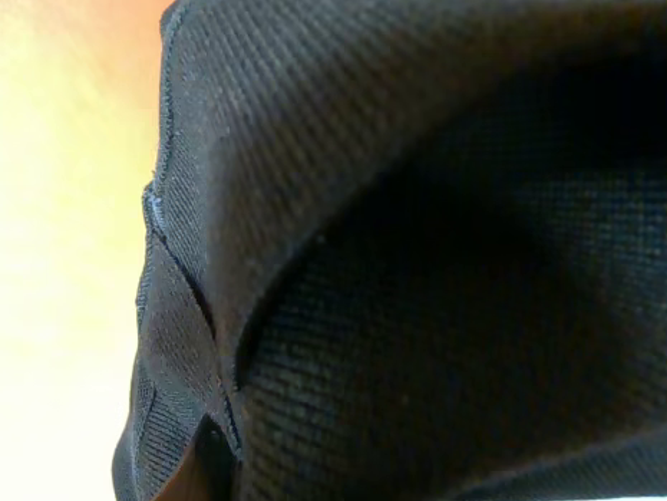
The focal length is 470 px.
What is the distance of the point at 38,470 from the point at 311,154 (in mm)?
430

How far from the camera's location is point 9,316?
1.017ft

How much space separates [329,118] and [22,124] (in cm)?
30.9

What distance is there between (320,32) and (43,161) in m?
0.311

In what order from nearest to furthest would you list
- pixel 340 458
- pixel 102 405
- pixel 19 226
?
pixel 340 458, pixel 19 226, pixel 102 405

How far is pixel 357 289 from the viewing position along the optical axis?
0.224 ft

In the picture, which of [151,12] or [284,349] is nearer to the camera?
[284,349]

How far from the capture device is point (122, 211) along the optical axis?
367 mm

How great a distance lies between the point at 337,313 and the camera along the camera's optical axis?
0.221ft

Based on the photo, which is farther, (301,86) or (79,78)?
(79,78)

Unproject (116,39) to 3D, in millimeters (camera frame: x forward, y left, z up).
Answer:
(325, 158, 153)

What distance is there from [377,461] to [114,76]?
1.163ft

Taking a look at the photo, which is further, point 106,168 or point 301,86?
point 106,168

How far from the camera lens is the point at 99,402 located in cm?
39.5

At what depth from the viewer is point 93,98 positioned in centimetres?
32.3

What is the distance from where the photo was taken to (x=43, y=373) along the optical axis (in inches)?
13.51

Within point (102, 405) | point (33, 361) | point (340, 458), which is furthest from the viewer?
point (102, 405)

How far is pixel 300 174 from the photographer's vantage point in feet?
0.206

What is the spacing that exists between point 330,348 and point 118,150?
341 millimetres

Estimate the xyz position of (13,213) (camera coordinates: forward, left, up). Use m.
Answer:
(0.295, 0.214, 0.025)

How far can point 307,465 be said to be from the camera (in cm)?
6.2

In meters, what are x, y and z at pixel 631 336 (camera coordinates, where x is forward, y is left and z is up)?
(0.081, -0.050, -0.014)

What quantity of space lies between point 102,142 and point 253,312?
12.88 inches
